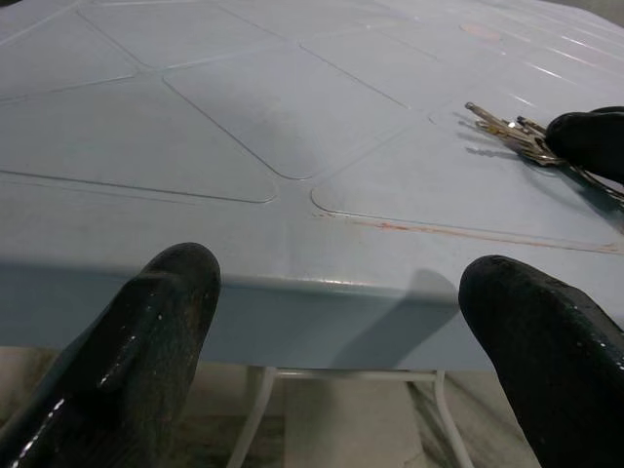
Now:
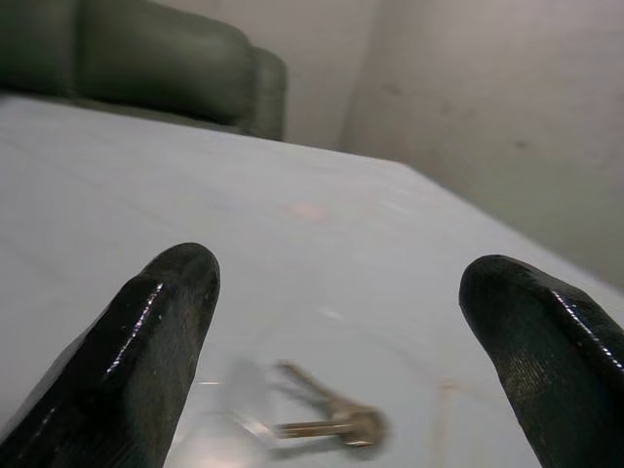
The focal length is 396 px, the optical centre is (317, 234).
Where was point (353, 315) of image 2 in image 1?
[527, 102]
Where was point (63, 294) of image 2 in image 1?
[275, 46]
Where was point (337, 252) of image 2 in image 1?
[506, 63]
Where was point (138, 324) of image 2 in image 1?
on the gripper
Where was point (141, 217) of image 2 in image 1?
[319, 15]
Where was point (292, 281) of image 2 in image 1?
[464, 72]
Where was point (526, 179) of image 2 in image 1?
out of view
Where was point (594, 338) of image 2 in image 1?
on the gripper
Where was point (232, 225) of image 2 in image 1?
[400, 31]
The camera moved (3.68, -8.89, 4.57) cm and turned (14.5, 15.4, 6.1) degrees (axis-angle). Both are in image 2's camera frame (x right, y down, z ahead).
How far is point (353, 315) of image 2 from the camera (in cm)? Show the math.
Same point in image 1: (527, 102)
Lens distortion: small
Corrected for the turn = (527, 102) rotated by (-14.5, -15.4, -6.1) degrees = (390, 201)
Disparity in y = 201 - 315 = -114 px
Pixels from centre = 201 - 234 = -33 px
Depth = (focal length × move down - pixels from centre × move ahead) / disparity = (396 × (-8.89) - (-33) × 4.57) / (-114) = (-3520.44 - (-150.81)) / (-114) = -3369.63 / (-114) = 29.6 cm
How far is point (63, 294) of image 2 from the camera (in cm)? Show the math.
Same point in image 1: (275, 46)
Lens distortion: small
Corrected for the turn = (275, 46) rotated by (-14.5, -15.4, -6.1) degrees = (155, 160)
Disparity in y = 160 - 294 = -134 px
Pixels from centre = 160 - 234 = -74 px
Depth = (focal length × move down - pixels from centre × move ahead) / disparity = (396 × (-8.89) - (-74) × 4.57) / (-134) = (-3520.44 - (-338.18)) / (-134) = -3182.26 / (-134) = 23.7 cm
